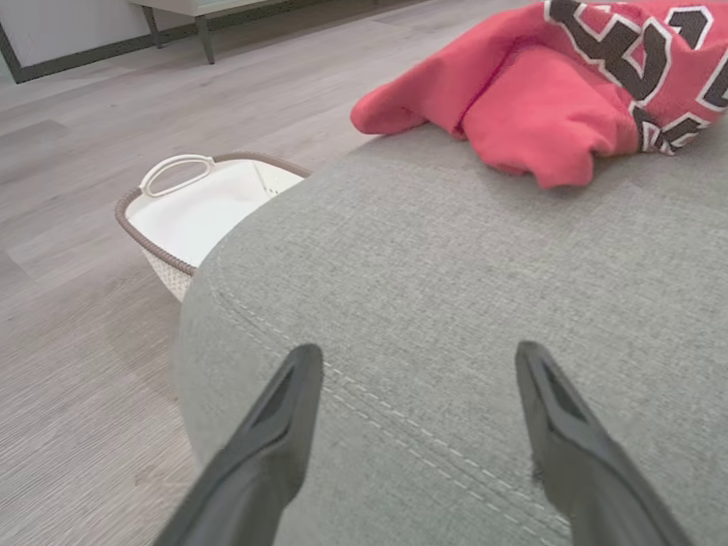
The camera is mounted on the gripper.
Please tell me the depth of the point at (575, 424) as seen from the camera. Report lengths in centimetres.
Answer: 7.5 centimetres.
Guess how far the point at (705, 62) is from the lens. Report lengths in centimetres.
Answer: 20.5 centimetres.
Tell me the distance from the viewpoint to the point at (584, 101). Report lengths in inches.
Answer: 8.7 inches.
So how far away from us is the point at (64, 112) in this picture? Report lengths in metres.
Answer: 1.425 metres.
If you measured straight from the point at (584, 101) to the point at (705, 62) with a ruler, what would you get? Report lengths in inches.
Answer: 2.1 inches.
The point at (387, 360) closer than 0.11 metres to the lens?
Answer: Nope.
